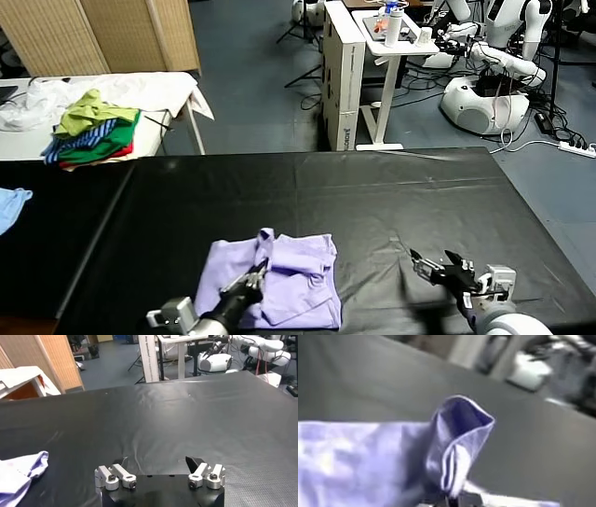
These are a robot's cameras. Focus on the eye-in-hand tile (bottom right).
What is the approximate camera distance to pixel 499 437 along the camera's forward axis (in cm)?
51.9

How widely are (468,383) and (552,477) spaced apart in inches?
8.46

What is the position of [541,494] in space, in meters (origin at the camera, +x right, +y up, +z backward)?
(0.118, -0.091, -0.456)

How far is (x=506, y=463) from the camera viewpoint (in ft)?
1.555

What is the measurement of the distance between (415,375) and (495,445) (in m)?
0.163

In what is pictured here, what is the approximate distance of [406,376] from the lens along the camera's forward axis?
53.4 cm

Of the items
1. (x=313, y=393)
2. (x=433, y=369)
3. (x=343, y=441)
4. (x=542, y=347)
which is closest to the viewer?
(x=343, y=441)

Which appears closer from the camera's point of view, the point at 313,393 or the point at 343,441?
the point at 343,441

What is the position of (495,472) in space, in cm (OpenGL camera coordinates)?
(5.9, -6.2, -44.5)

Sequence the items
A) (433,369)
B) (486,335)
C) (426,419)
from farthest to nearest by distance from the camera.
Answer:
(486,335) > (433,369) > (426,419)

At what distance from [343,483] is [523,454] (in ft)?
0.963

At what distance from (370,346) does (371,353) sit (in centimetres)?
2.0

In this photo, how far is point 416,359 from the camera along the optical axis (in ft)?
1.943

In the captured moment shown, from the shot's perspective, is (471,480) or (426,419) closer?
(471,480)

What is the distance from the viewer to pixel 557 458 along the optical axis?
55.5 centimetres

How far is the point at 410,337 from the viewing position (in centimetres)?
206.3

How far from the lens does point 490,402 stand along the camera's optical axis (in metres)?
0.599

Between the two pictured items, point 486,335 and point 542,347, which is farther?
point 542,347

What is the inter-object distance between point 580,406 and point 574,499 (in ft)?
6.923

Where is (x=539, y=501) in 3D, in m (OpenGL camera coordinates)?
(0.109, -0.096, -0.434)

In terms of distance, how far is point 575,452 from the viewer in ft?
1.984

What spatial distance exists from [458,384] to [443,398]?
0.232 ft

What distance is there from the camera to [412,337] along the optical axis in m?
2.034
